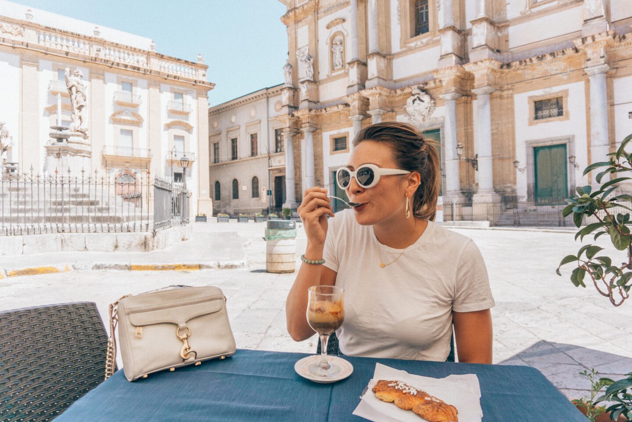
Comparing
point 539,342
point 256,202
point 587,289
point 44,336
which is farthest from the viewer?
point 256,202

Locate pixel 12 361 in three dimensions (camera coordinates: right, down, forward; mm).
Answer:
(-1057, 524, 1321)

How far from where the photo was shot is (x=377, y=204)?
159 centimetres

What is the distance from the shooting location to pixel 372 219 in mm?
1583

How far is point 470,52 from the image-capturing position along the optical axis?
1736 centimetres

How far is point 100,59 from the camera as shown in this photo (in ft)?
78.9

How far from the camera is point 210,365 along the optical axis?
4.31ft

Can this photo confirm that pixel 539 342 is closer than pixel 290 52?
Yes

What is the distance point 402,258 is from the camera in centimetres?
167

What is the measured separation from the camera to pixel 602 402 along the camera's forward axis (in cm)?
232

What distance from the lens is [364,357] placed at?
4.64 feet

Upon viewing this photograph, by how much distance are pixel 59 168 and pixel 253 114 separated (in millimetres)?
24457

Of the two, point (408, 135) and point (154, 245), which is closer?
point (408, 135)

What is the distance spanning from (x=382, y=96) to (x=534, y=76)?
7.37 metres

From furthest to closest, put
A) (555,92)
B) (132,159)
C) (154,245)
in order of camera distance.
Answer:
(132,159)
(555,92)
(154,245)

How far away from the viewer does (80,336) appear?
1.56 m

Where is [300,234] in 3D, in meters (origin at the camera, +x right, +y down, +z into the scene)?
(-0.57, 0.90, 14.30)

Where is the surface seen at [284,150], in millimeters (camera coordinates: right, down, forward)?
(-2457, -4759, 29703)

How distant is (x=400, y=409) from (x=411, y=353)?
629mm

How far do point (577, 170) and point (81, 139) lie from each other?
1783cm

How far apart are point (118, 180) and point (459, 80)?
2192 centimetres

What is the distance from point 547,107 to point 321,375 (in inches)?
746

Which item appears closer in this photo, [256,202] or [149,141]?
[149,141]
